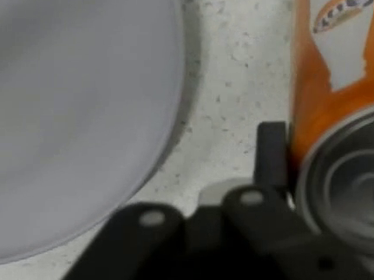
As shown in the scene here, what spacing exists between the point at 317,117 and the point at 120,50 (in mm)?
127

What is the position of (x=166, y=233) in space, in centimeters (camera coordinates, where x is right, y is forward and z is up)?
(-0.3, 11.3, -1.6)

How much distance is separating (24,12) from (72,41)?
20 mm

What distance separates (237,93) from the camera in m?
0.27

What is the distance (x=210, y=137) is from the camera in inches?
11.30

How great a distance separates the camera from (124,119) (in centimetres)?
27.4

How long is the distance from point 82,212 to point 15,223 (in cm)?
3.6

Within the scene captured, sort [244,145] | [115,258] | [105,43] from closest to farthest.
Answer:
[115,258], [105,43], [244,145]

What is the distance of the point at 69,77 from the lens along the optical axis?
268 mm

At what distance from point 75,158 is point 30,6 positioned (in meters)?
0.07

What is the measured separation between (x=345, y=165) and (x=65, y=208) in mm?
189

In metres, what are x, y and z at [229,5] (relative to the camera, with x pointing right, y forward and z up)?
(0.017, 0.245, 0.053)

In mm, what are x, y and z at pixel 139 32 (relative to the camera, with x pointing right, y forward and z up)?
(-18, 246, 42)

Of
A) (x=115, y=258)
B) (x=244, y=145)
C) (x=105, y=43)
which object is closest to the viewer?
(x=115, y=258)

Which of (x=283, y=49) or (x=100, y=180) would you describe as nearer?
(x=283, y=49)

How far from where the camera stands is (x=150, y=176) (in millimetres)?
288

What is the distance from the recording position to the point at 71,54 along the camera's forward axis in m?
0.26

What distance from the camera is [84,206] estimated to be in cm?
30.3

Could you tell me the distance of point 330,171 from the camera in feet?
0.48

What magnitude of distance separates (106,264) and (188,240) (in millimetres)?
18

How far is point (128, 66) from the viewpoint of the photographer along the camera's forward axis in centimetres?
25.7

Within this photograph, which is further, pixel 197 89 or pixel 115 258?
pixel 197 89
